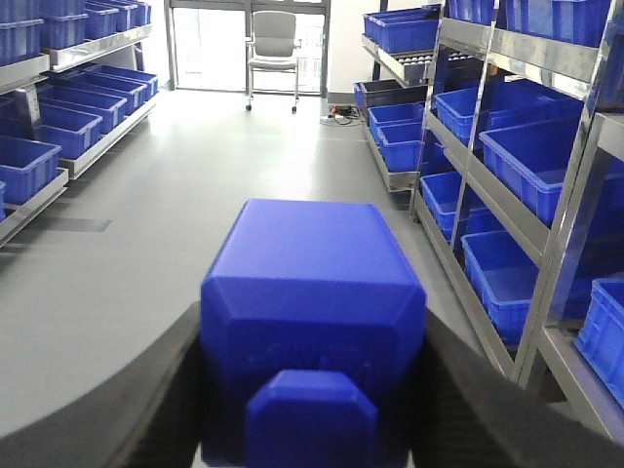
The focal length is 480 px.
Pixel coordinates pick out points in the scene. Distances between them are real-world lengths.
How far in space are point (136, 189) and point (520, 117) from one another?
6.812ft

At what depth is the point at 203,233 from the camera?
2.34 metres

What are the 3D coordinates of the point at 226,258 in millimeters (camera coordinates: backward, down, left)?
(-103, 8, 18)

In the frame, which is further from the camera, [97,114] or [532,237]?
[97,114]

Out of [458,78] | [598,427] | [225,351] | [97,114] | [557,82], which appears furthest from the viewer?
[97,114]

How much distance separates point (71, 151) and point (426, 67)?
186.3cm

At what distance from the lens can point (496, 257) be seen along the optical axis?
1.78m

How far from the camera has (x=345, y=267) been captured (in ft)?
0.33

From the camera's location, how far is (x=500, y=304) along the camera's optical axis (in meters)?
1.38

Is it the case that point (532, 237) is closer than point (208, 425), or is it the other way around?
point (208, 425)

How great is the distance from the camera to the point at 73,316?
1727 mm

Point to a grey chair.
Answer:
[274,40]

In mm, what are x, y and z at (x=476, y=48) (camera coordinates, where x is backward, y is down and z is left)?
(-1683, -593, -574)

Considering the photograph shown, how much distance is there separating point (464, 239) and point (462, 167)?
0.27 m

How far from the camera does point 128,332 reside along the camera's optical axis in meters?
1.66

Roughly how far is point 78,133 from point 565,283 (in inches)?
92.62

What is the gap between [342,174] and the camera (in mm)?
3160

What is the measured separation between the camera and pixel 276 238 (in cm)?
11.4
